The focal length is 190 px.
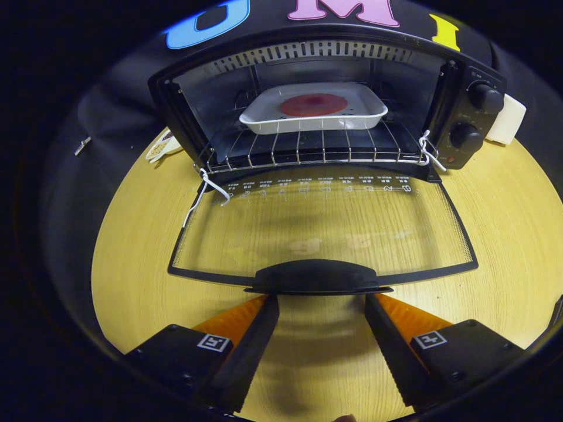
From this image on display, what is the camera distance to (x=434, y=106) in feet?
0.359

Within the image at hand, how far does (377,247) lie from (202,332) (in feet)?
0.541

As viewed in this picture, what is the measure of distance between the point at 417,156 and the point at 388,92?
0.165 meters

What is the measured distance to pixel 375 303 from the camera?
11.1 centimetres

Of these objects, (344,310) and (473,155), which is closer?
(344,310)

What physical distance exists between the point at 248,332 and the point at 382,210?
7.00 inches

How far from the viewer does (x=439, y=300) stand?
0.380 ft

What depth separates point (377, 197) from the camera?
19.1cm

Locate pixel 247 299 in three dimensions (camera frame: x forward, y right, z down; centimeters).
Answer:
(17.2, -3.9, 10.0)

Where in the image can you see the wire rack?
[312, 149]

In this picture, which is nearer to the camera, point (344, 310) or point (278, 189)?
point (344, 310)

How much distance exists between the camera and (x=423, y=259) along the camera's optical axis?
0.143m

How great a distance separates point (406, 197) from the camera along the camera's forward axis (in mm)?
182

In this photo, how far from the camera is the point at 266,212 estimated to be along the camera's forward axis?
0.217 meters

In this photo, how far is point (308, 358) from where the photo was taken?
12.3cm

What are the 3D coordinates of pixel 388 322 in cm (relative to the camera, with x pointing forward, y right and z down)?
(8.1, 5.8, 7.6)

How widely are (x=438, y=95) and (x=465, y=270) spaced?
202mm

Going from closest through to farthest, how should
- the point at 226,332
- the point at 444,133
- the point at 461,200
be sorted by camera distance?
the point at 226,332
the point at 444,133
the point at 461,200
